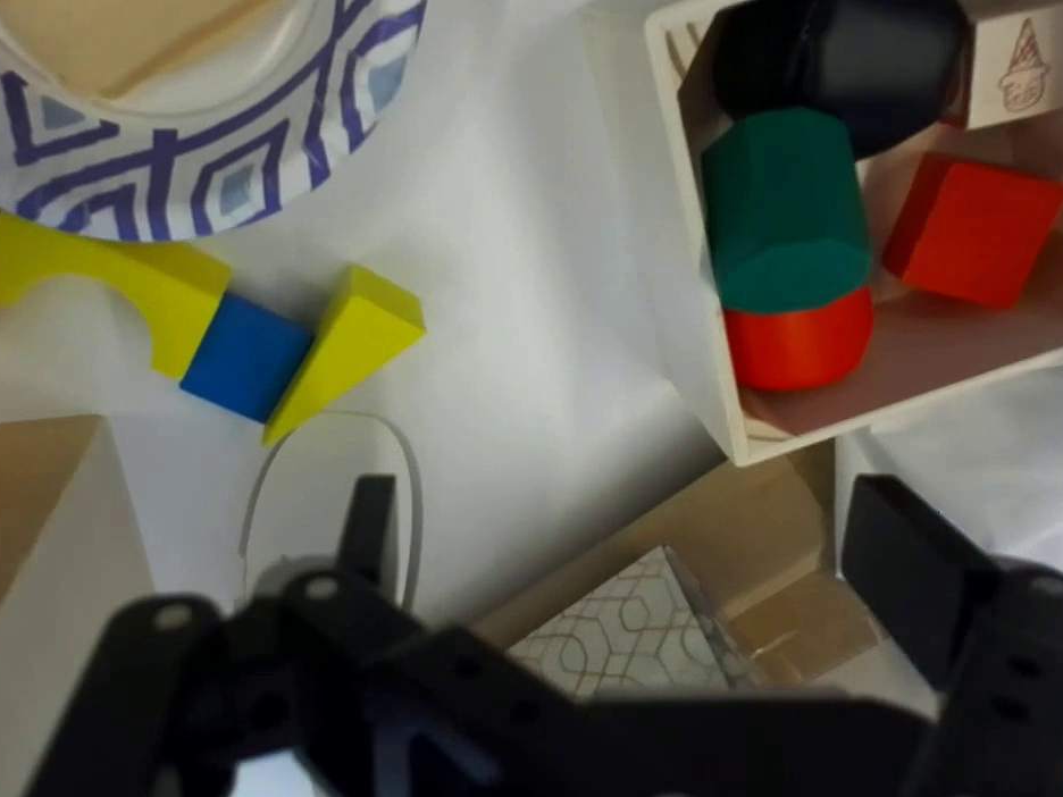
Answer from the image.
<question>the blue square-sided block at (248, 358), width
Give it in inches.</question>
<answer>1.1 inches, roughly.</answer>
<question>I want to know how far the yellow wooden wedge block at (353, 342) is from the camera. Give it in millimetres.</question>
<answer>Depth: 249 millimetres.</answer>
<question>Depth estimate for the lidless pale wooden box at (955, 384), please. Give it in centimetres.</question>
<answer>The depth is 24.8 centimetres.</answer>
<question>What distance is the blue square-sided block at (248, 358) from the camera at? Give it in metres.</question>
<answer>Its depth is about 0.256 metres.</answer>
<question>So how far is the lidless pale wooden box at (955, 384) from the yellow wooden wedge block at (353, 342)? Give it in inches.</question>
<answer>Just about 7.1 inches.</answer>
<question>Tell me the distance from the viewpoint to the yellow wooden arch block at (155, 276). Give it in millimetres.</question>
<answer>Close to 230 millimetres.</answer>
